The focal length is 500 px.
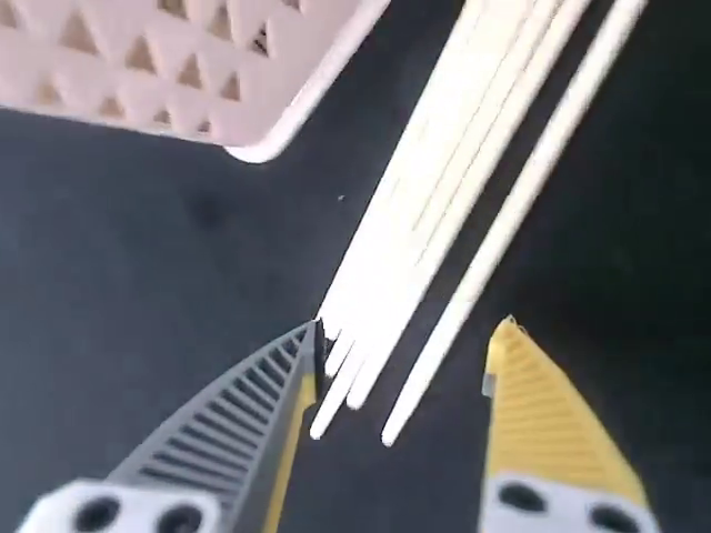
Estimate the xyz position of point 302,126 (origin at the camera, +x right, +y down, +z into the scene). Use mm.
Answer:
(-14, -46, 173)

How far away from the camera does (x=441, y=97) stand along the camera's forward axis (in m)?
0.14

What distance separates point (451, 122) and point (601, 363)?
0.08 meters

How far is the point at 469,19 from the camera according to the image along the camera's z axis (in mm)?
140

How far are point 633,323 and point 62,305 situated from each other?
237 millimetres

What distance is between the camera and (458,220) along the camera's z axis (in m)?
0.14

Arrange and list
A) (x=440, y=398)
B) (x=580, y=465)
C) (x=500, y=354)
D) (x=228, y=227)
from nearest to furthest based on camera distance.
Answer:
1. (x=580, y=465)
2. (x=500, y=354)
3. (x=440, y=398)
4. (x=228, y=227)

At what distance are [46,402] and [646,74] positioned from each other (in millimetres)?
281

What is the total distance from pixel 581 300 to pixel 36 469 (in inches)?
10.62

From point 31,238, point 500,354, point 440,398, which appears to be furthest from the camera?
point 31,238

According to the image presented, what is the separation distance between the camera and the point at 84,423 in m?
0.24

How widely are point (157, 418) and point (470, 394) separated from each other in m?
0.13

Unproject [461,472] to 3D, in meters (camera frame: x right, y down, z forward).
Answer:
(0.035, 0.062, 0.148)

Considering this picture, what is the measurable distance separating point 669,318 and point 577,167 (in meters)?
0.04

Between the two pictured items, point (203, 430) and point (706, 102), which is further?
point (706, 102)

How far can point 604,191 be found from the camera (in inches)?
5.06

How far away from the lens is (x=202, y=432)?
0.09 meters

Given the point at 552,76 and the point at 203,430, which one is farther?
the point at 552,76

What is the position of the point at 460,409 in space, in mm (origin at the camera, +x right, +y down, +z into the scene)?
(34, 43, 148)

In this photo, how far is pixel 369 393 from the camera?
16.2 cm

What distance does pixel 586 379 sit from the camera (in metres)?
0.13

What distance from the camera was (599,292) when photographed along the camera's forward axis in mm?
130

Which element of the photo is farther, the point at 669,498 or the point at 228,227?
the point at 228,227
